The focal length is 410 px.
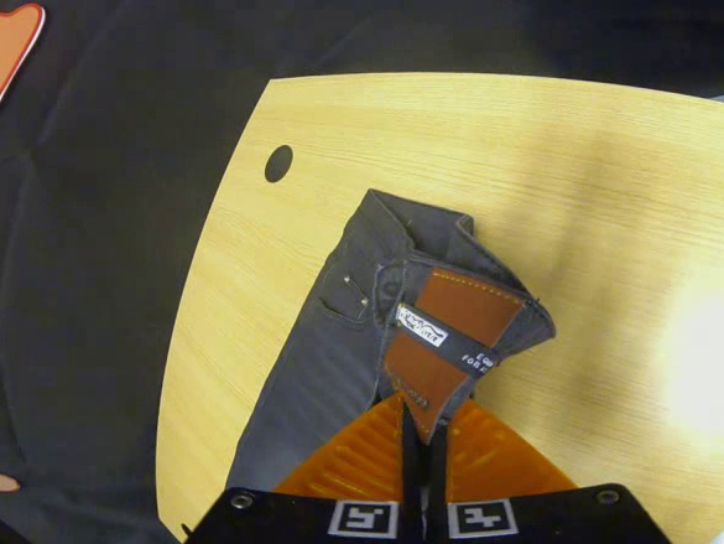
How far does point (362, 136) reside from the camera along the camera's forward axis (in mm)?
413

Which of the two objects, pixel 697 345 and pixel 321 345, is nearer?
pixel 697 345

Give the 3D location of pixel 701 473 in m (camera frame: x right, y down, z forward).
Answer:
(0.220, 0.173, 0.161)

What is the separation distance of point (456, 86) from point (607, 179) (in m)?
0.193

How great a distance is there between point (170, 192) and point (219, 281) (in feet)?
0.586

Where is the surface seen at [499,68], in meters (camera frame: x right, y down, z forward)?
(0.297, -0.510, 0.734)

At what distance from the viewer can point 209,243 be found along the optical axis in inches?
22.58

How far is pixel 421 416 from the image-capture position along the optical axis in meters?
0.119

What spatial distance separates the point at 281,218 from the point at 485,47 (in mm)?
603

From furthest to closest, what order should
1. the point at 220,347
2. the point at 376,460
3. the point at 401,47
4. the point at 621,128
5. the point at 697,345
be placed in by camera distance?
the point at 401,47 > the point at 220,347 > the point at 621,128 > the point at 697,345 > the point at 376,460

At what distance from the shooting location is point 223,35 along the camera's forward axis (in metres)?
0.487

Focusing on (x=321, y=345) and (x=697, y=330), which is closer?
(x=697, y=330)

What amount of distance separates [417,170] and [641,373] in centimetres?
27.5

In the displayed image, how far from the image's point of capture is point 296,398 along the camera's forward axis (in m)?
0.385

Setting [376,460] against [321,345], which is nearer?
[376,460]

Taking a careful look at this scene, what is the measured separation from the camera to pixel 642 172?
229 mm

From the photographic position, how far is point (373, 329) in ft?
1.117

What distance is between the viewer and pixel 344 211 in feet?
1.322

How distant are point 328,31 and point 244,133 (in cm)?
26.8

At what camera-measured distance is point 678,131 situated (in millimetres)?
211

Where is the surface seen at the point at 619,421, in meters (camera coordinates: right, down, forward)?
(0.170, 0.125, 0.213)

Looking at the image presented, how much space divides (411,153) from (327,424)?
307 millimetres

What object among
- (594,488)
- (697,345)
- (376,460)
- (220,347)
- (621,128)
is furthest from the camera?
(220,347)
